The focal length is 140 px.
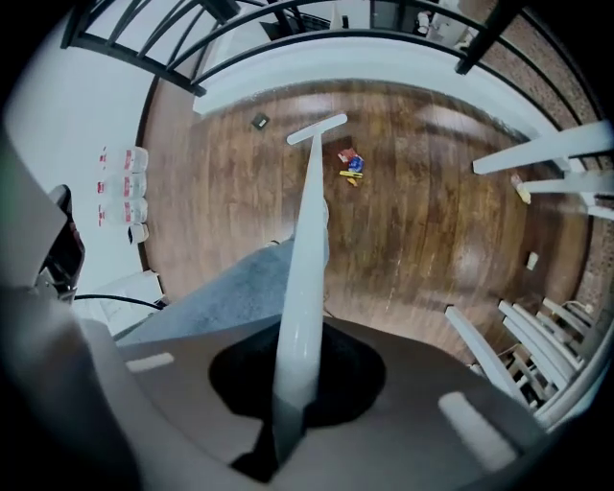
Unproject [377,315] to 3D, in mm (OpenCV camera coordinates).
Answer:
(392, 393, 676)

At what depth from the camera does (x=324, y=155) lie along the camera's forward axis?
22.87 inches

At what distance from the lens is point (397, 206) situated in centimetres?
55.0

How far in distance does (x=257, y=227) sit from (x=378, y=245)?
605 millimetres

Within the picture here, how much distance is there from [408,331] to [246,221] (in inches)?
44.13

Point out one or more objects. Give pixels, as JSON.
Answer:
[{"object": "handle", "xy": [304, 259]}]

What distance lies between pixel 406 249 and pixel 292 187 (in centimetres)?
60.3

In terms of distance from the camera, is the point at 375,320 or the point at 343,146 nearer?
the point at 343,146

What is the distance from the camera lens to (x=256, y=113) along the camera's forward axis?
0.602m

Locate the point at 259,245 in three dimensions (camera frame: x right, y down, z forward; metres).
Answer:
(-0.245, 0.017, 0.762)

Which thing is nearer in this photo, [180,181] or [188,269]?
[180,181]

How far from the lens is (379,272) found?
0.630m

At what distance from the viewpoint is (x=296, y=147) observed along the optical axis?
1.971 feet

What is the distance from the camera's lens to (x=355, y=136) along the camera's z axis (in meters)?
0.528

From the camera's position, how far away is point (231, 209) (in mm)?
761

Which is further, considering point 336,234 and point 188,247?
point 188,247

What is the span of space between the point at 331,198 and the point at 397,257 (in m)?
0.409

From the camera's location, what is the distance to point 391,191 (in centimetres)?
54.3
